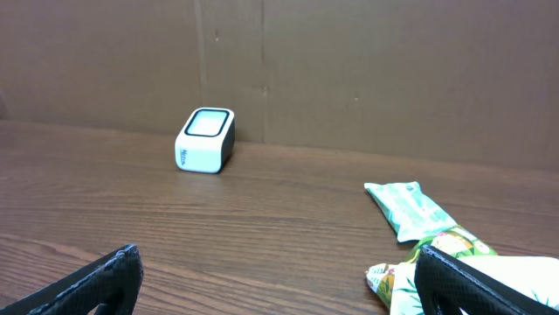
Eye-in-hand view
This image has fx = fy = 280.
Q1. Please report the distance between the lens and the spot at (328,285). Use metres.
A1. About 0.302 metres.

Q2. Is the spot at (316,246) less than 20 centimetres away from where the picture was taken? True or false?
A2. False.

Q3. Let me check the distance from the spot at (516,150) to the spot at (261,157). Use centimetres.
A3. About 49.4 centimetres.

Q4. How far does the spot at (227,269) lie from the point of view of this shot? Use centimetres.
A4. About 32.2 centimetres.

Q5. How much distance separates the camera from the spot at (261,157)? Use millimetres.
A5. About 582 millimetres.

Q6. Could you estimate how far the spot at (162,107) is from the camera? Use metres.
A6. About 0.678 metres.

